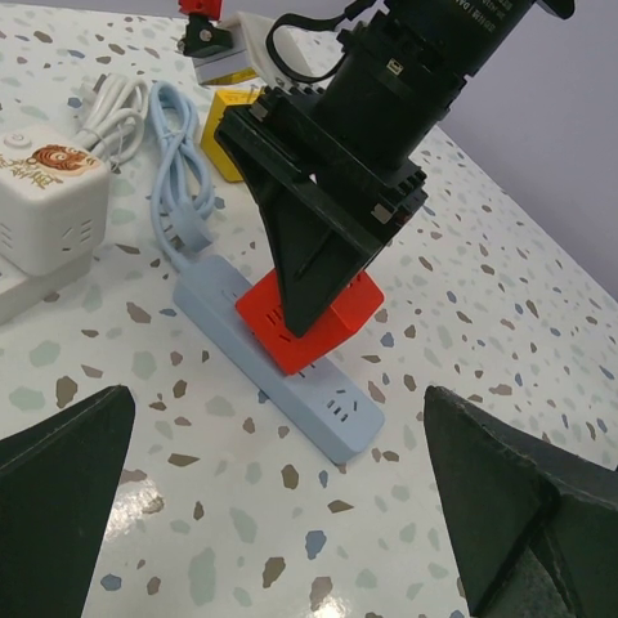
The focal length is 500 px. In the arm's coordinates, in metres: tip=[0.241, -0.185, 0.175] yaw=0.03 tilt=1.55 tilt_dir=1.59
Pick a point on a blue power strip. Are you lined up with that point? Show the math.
Blue power strip: pixel (319, 399)
Where the gripper would land if it went straight down: (161, 548)
Offset right in the picture ≈ 0.083 m
Offset up in the picture ≈ 0.097 m
Picture right, in the arm's axes = (cos(yaw), sin(yaw)) = (cos(0.03), sin(0.03)) = (1.000, 0.030)
Picture up, in the arm's axes = (-sin(yaw), cos(yaw)) = (-0.030, 1.000)
Move = offset right × picture right + offset up × picture up = 0.083 × (1.000, 0.030) + 0.097 × (-0.030, 1.000) = (0.080, 0.099) m
Goal = tip + move = (0.241, -0.185) + (0.080, 0.099) = (0.321, -0.086) m
Length of the move = √(0.080² + 0.099²) = 0.127 m
Lined up (within 0.02 m)? 0.127 ≥ 0.02, so no
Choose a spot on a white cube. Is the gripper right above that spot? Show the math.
White cube: pixel (36, 189)
Where the gripper would land if it went straight down: (161, 548)
Offset right in the picture ≈ -0.106 m
Offset up in the picture ≈ 0.135 m
Picture right, in the arm's axes = (cos(yaw), sin(yaw)) = (cos(0.03), sin(0.03)) = (1.000, 0.030)
Picture up, in the arm's axes = (-sin(yaw), cos(yaw)) = (-0.030, 1.000)
Move = offset right × picture right + offset up × picture up = -0.106 × (1.000, 0.030) + 0.135 × (-0.030, 1.000) = (-0.110, 0.132) m
Goal = tip + move = (0.241, -0.185) + (-0.110, 0.132) = (0.131, -0.053) m
Length of the move = √((-0.110)² + 0.132²) = 0.172 m
Lined up (within 0.02 m)? 0.172 ≥ 0.02, so no
